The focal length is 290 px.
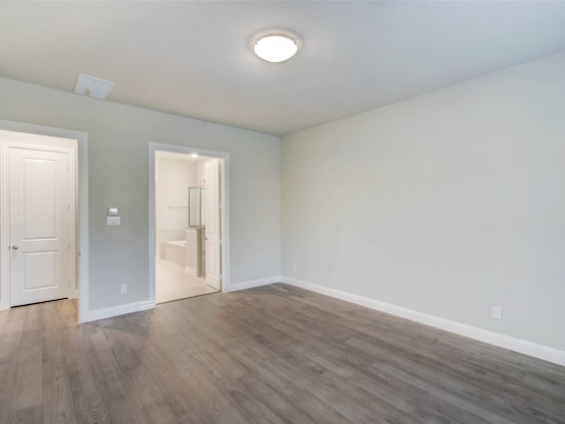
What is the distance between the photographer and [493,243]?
10.4 ft

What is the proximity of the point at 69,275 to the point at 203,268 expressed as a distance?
2367 millimetres

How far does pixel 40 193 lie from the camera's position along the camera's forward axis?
14.3 ft

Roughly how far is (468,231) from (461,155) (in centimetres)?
86

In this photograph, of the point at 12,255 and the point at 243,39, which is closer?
the point at 243,39

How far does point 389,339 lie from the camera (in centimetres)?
327

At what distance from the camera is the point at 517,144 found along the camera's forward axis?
3.03 m

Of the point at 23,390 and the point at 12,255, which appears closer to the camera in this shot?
the point at 23,390

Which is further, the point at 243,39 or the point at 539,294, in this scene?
the point at 539,294

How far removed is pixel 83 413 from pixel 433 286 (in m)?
3.66

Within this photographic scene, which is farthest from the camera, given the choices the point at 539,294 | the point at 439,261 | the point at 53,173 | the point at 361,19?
the point at 53,173

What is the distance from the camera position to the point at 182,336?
3.28m

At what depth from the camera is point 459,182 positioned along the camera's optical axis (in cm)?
341

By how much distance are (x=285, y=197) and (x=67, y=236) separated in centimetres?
374

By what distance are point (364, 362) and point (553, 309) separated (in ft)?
6.04

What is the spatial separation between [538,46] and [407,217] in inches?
80.6

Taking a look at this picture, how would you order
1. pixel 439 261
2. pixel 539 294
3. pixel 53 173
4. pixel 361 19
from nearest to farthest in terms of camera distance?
pixel 361 19, pixel 539 294, pixel 439 261, pixel 53 173

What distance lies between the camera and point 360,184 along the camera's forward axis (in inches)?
175

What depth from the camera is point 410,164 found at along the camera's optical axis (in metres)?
3.86

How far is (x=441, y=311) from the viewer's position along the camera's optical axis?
3563mm

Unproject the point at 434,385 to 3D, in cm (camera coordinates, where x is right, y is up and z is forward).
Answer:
(123, -141, 242)

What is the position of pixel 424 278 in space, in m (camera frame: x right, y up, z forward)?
(1.76, -0.82, 3.72)

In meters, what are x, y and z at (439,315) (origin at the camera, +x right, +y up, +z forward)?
(1.87, -1.24, 3.58)
